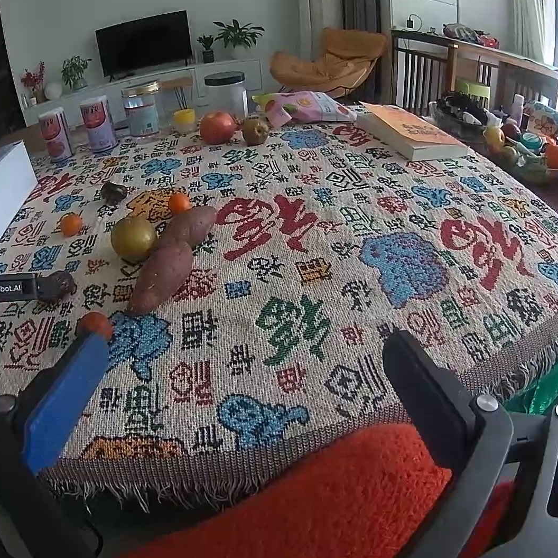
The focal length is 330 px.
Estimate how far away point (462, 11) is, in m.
1.841
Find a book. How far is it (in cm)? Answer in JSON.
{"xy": [412, 137], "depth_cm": 48.7}
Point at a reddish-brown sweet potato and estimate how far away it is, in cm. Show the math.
Location: (166, 270)
Edge pixels: (142, 265), (176, 292)
Size in the image = √((176 − 142)² + (292 − 265)²) = 43 px
Actual size ≈ 4.0 cm
Depth = focal length × actual size ÷ size in the image = 330 × 4.0 ÷ 43 = 30.7 cm
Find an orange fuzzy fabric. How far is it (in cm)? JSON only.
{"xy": [351, 501], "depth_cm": 11.3}
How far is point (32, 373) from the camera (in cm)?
23.2
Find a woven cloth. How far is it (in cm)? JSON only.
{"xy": [336, 241], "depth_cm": 34.2}
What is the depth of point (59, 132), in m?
0.627
